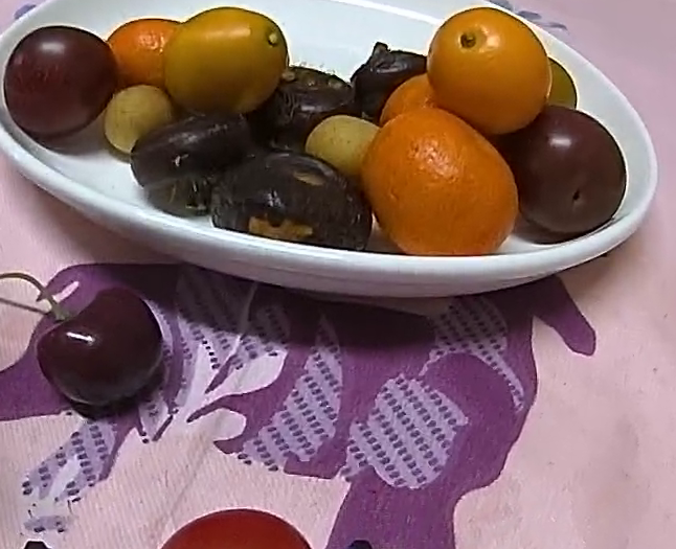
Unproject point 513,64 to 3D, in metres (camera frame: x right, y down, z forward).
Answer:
(0.050, -0.059, 0.168)

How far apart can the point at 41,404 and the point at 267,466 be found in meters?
0.06

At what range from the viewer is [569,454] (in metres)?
0.15

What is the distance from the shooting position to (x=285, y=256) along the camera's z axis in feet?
0.47

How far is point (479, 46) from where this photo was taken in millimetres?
169

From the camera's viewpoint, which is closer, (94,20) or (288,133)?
(288,133)

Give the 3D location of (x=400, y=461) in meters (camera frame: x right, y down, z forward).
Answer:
(0.016, 0.043, 0.148)

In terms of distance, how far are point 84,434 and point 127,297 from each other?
3.5cm

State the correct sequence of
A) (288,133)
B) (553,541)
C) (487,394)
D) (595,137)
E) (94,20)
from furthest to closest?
(94,20)
(288,133)
(595,137)
(487,394)
(553,541)

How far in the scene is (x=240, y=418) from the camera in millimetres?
151

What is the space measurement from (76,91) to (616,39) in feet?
1.23

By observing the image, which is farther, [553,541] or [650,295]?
[650,295]

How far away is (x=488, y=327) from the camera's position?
18.2cm

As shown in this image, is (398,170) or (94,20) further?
(94,20)

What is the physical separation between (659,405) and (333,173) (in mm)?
115

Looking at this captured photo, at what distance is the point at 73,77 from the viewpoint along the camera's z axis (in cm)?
18.5

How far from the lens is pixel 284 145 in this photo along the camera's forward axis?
214 mm

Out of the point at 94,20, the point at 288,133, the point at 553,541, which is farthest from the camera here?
the point at 94,20

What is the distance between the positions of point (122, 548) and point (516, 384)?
0.359 ft

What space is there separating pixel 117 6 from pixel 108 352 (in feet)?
0.70

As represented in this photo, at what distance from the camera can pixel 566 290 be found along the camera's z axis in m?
0.20

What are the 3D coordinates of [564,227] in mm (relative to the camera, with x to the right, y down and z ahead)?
(72, -17, 195)

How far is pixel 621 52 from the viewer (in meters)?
0.39
